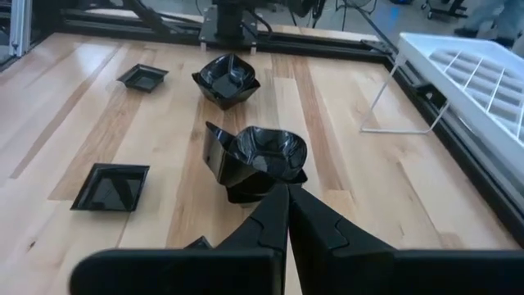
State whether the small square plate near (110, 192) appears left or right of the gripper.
Left.

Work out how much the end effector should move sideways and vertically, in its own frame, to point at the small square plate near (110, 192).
17.8 centimeters to the left / 9.0 centimeters down.

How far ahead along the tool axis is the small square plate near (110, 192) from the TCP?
15.6 centimeters.

